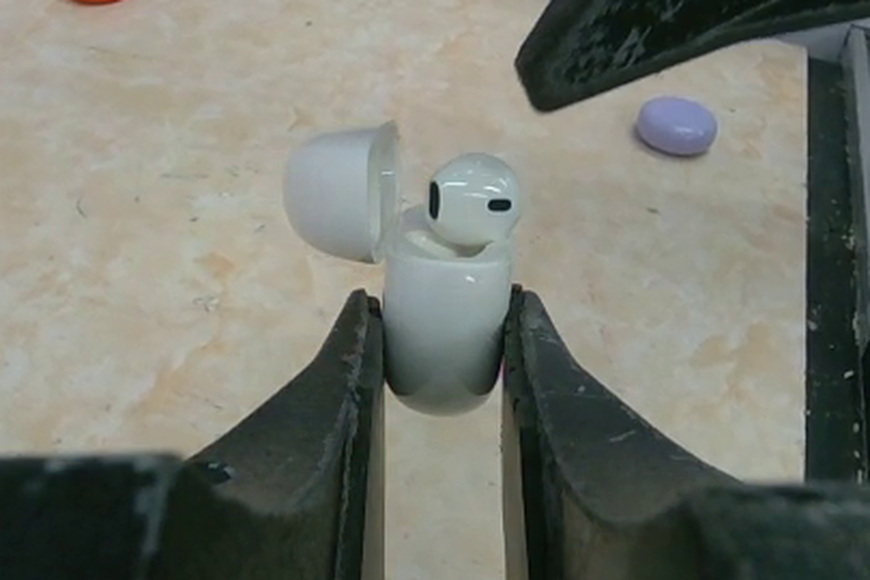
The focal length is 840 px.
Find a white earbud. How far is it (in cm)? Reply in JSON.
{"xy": [473, 192], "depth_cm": 13.0}
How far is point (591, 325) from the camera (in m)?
0.396
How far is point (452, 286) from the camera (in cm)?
12.3
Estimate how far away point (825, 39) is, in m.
0.698
